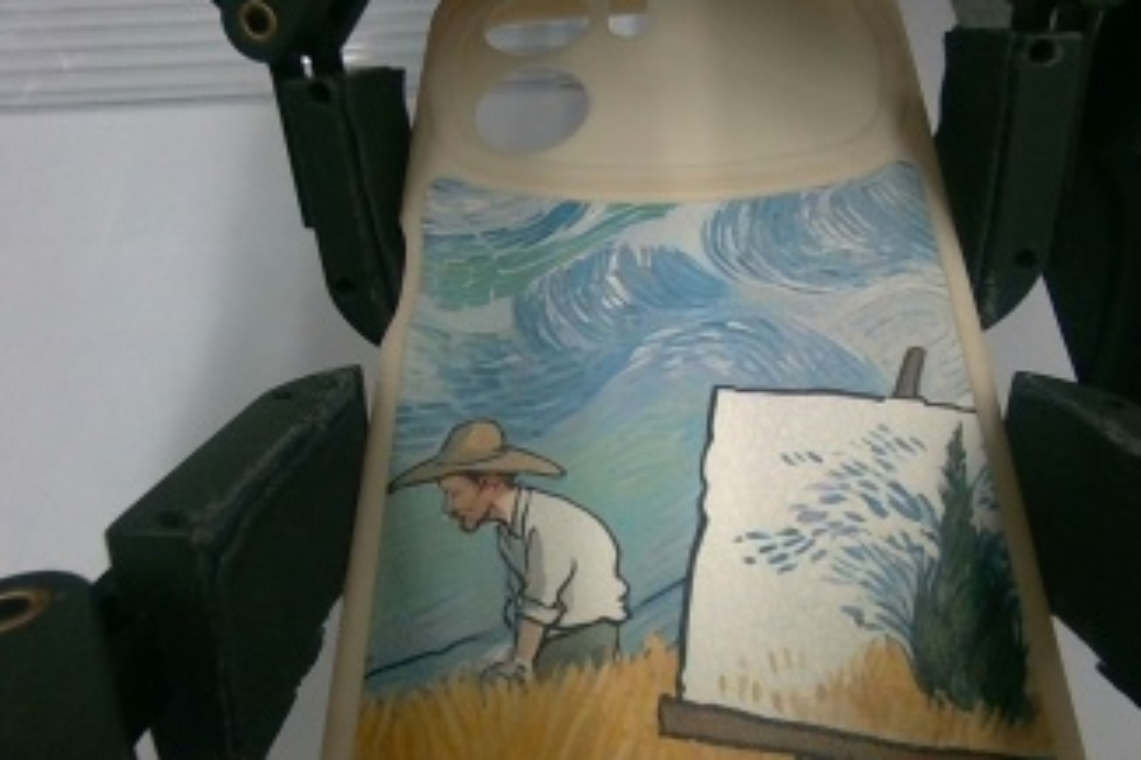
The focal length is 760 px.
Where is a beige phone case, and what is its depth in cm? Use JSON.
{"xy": [684, 586], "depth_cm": 7.5}
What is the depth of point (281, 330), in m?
0.220
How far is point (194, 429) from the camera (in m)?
0.207
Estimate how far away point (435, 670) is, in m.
0.071
